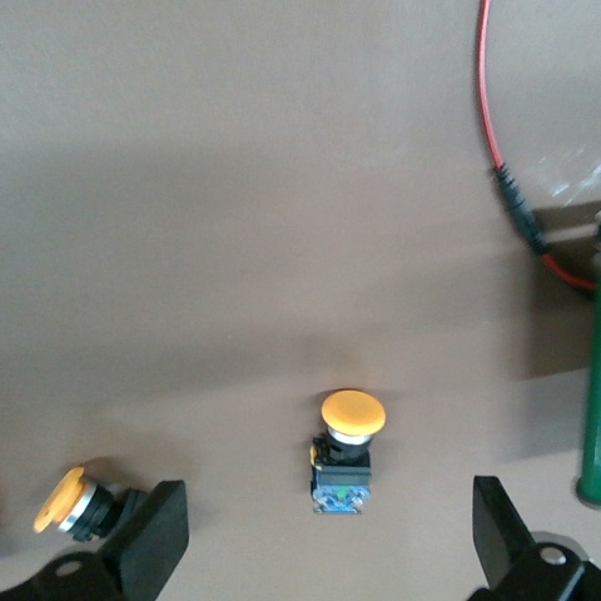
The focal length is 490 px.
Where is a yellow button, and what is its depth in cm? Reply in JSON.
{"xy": [352, 412], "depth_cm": 29.1}
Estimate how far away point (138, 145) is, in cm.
23.5
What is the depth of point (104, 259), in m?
0.255
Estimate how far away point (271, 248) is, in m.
0.266
